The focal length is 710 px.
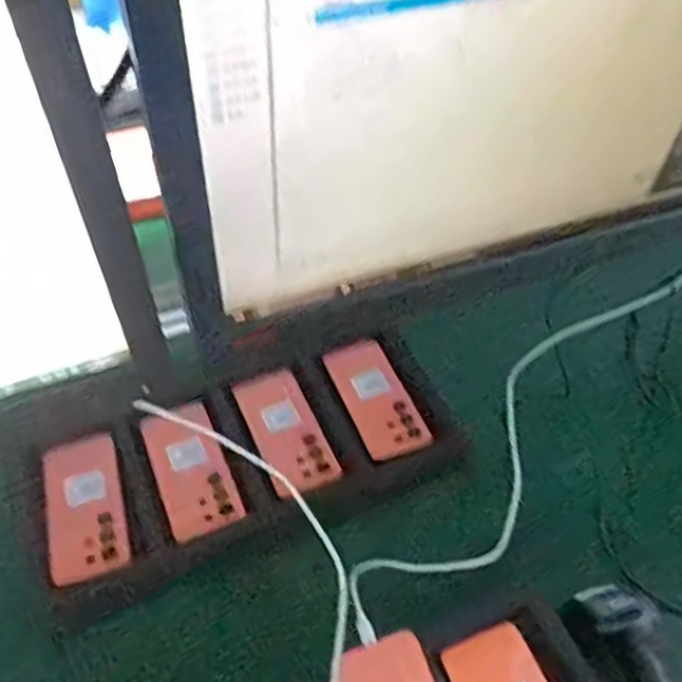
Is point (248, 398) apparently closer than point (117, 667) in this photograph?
No

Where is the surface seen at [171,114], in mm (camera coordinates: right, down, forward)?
(-58, -78, 244)

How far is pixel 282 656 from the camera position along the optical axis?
70.9cm

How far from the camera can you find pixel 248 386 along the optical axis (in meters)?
0.85

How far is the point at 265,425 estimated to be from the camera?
833 millimetres

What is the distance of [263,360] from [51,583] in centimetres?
32.8

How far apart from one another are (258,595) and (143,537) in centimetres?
13.3

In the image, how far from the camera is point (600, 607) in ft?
2.09

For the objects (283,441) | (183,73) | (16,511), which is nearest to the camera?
(183,73)

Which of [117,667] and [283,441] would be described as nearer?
[117,667]

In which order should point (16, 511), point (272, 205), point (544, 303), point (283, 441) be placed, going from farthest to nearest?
point (283, 441), point (16, 511), point (544, 303), point (272, 205)

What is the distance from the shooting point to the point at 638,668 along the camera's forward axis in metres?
0.63

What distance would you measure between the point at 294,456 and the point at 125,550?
20.2 cm

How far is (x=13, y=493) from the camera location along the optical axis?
0.73 m

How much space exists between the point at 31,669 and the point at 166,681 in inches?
4.96

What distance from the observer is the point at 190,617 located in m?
0.72

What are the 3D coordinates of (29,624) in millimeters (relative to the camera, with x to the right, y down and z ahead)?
(-300, 273, 685)

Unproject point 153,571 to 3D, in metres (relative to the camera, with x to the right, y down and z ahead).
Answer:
(-0.191, 0.235, 0.725)

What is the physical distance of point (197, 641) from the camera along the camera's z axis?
0.71m

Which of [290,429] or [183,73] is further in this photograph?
[290,429]

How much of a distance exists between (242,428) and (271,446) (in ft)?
0.13

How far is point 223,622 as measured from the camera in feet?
2.36

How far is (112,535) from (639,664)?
516 millimetres
